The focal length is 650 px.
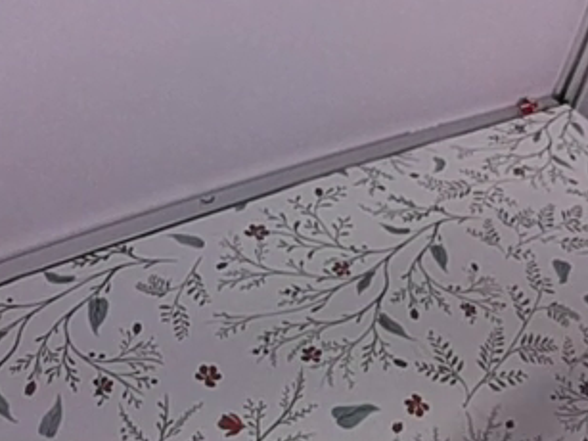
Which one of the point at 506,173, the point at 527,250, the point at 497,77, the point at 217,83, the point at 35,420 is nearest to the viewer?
the point at 35,420

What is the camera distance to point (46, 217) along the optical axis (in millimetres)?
498

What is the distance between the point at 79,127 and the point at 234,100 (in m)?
0.14

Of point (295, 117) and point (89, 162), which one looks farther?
point (295, 117)

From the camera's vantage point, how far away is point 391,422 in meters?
0.42

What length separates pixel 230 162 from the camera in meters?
0.58

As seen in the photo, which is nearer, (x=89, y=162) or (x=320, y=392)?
(x=320, y=392)

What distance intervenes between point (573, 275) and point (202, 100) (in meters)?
0.36

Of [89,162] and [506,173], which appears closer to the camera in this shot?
[89,162]

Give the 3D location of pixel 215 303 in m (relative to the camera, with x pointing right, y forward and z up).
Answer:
(-0.058, 0.473, -0.060)

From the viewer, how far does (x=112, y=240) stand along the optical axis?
0.50 metres

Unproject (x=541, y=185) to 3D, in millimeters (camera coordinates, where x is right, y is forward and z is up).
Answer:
(258, 649, 38)

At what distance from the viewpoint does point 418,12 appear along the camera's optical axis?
598mm

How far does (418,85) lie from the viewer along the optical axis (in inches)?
26.45

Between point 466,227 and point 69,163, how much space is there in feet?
1.13

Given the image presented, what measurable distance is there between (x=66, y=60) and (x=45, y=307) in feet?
0.57

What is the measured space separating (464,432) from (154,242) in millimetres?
275

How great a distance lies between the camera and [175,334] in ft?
1.47

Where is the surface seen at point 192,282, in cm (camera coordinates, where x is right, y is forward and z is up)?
(-7.6, 48.5, -4.6)

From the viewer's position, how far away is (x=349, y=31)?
0.56 metres

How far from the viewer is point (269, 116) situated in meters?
0.57

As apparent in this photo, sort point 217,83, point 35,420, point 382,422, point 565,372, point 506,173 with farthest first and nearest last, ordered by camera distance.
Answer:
point 506,173, point 217,83, point 565,372, point 382,422, point 35,420

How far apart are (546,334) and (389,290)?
133 mm
